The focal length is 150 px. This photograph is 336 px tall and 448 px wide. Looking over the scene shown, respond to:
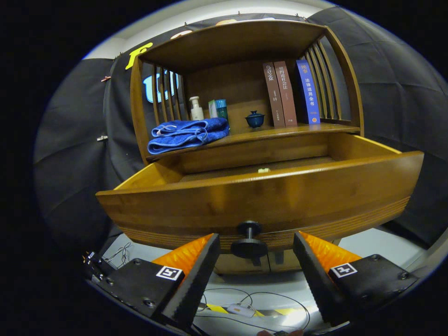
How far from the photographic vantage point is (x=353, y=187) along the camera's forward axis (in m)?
0.112

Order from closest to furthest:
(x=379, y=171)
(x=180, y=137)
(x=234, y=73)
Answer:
(x=379, y=171), (x=180, y=137), (x=234, y=73)

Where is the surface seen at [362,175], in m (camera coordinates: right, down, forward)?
(0.137, 0.007, 0.106)

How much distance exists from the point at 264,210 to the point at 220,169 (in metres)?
0.327

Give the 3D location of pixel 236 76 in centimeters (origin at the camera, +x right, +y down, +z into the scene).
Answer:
(2.9, -44.3, 53.9)

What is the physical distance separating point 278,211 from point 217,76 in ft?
2.164

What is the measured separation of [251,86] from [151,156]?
488mm

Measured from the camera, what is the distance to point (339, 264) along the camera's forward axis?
2.13 inches

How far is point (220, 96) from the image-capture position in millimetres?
585

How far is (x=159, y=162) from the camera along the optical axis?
1.240ft

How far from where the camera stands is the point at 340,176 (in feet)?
0.367

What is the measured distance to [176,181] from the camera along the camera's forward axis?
439 mm

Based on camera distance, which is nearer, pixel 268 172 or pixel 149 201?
pixel 268 172

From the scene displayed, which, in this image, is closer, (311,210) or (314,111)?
(311,210)

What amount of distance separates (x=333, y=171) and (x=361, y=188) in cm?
4.7

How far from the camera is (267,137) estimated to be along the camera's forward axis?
298 mm

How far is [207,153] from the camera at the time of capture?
449mm
